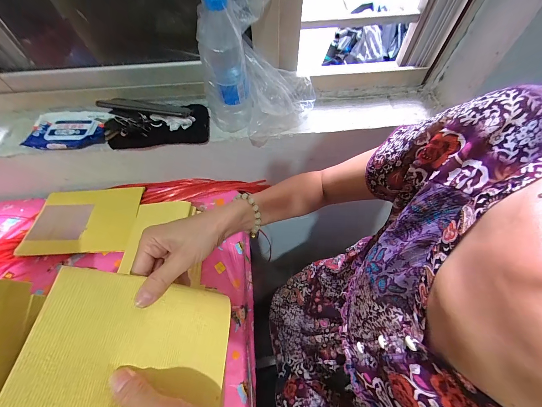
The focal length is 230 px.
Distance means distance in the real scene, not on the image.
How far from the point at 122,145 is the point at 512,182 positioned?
22.95 inches

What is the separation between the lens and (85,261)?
49.3 cm

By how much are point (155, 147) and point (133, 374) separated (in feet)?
1.376

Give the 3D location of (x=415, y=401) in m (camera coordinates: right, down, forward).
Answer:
(0.132, 0.180, 0.209)

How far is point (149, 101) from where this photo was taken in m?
0.513

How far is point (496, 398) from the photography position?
0.153m

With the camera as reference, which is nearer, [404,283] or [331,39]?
[404,283]

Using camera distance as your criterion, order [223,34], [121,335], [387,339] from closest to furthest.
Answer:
1. [121,335]
2. [387,339]
3. [223,34]

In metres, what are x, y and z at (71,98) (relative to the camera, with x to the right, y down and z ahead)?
(-0.443, -0.232, 0.511)

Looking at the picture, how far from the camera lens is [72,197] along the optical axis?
558 mm

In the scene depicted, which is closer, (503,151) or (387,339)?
(503,151)

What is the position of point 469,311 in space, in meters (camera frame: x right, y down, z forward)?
(0.143, 0.078, 0.166)

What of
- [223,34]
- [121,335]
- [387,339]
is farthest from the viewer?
[223,34]

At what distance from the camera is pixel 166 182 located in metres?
0.587

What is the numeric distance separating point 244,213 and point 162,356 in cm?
16.6

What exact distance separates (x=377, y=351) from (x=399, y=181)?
0.674 feet

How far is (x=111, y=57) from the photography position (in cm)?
97.8

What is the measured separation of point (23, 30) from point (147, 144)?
2.615ft

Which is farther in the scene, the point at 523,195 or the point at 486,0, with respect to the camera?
the point at 486,0

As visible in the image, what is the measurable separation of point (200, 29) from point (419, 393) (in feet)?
1.749

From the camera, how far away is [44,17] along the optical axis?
757 mm

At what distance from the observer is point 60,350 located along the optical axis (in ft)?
0.602

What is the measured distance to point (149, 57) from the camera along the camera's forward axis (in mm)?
959
